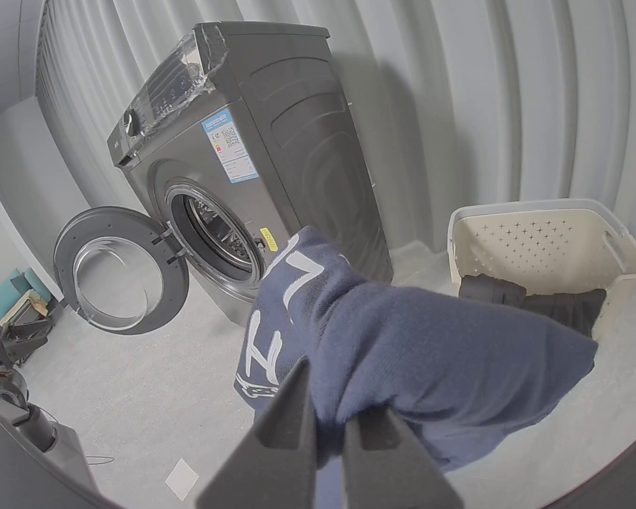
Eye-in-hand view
### Point (433, 16) or point (144, 99), farther from camera? Format: JSON
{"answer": "point (433, 16)"}

### So how far away from us is point (496, 91) in this picture, in centimetres? A rough figure will do. Format: JSON
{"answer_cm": 46}

### What distance is point (120, 345) from the camera at, in centimetres? A rough figure will do. Format: JSON
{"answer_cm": 116}

### Can you tell if point (528, 125) is more than 20 centimeters away from the camera? Format: JSON
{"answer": true}

### Kindly provide the distance between point (528, 125) and point (304, 251). Measure in centimetres. A rough figure will do. Format: JSON
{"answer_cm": 84}

### Estimate the camera's range to point (208, 68). Measure in centimetres. A rough figure will do. Format: JSON
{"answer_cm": 25}

### Depth to point (304, 251), please. Measure in centimetres. A rough figure will do. Format: JSON
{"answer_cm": 11}

### Point (433, 16) and point (144, 99): distance, in centimetres? A rough figure will do. Format: JSON
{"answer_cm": 77}

